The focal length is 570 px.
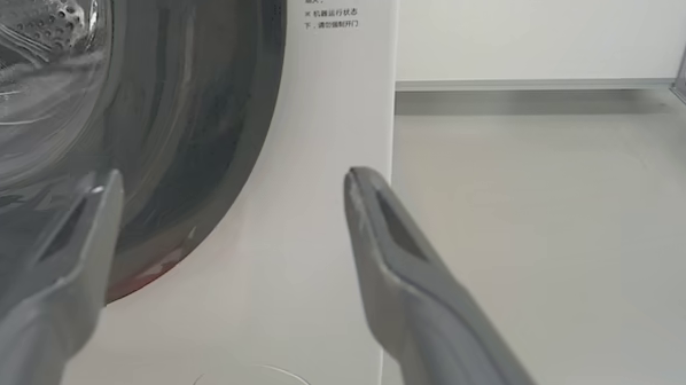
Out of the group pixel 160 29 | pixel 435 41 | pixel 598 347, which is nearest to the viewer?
pixel 160 29

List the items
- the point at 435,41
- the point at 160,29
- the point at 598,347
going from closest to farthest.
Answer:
1. the point at 160,29
2. the point at 598,347
3. the point at 435,41

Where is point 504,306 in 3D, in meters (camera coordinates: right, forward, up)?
(0.198, 0.753, -0.142)

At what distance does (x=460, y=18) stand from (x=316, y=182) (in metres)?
0.691

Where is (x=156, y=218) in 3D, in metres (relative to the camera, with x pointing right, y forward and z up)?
(-0.131, 0.384, -0.018)

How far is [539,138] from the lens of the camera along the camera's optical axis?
1.071 m

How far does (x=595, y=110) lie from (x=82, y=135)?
1012mm

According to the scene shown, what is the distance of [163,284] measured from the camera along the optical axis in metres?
0.441

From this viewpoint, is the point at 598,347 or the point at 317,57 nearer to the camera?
the point at 317,57

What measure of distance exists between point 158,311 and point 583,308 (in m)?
0.537

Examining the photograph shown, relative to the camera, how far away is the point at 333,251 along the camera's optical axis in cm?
43.1

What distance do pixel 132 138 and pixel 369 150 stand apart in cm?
15.8

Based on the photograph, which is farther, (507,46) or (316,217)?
(507,46)

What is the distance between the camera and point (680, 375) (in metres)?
0.676

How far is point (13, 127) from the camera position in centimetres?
39.0

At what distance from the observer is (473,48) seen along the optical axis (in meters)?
1.015

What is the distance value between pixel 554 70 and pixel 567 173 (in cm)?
18.8

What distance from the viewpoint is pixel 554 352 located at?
70.2 cm

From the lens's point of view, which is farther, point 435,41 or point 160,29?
point 435,41

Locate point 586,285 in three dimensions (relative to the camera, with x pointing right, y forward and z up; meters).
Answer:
(0.309, 0.786, -0.119)

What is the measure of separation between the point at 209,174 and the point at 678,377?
1.925 ft

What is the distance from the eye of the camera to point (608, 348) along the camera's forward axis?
0.706 meters

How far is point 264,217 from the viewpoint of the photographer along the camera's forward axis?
0.408 m
